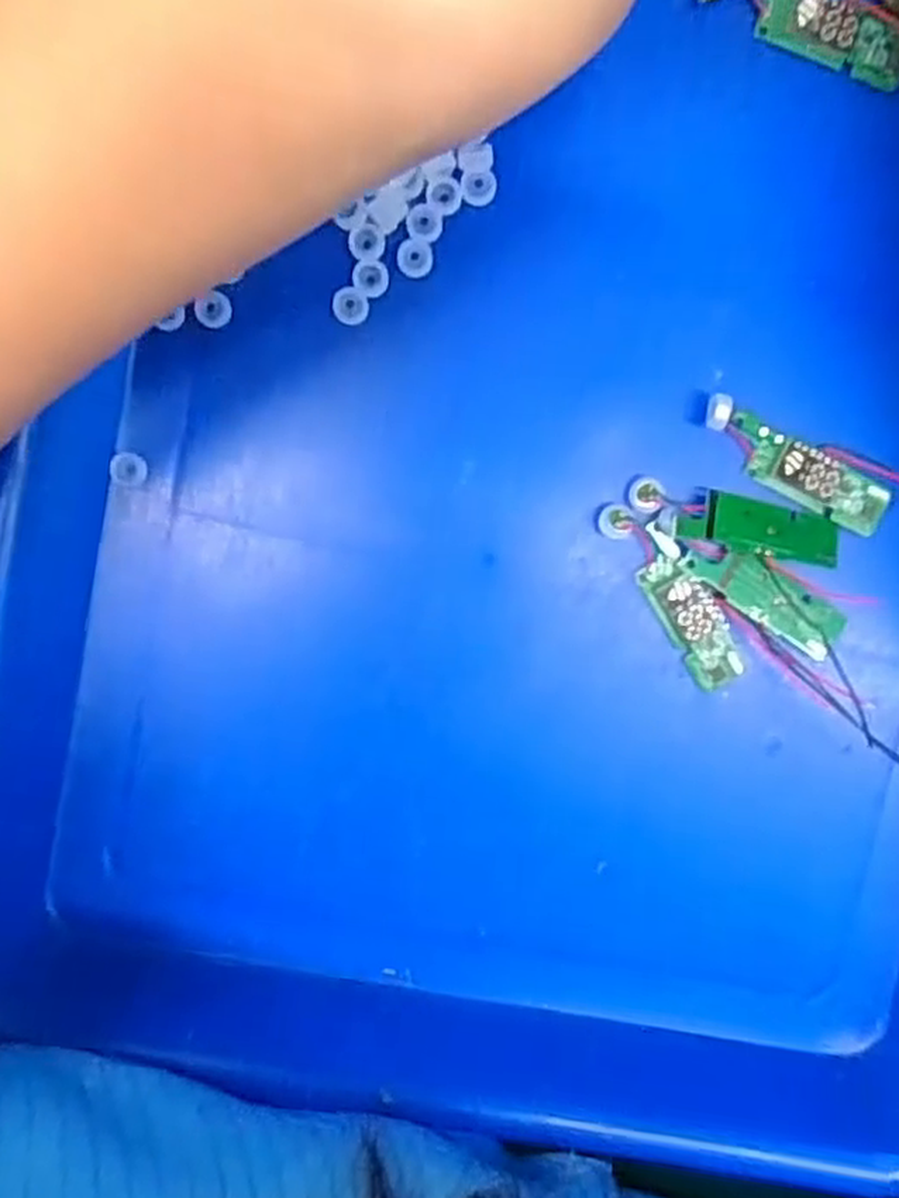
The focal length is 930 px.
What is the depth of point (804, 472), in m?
0.212
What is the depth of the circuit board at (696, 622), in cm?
21.7
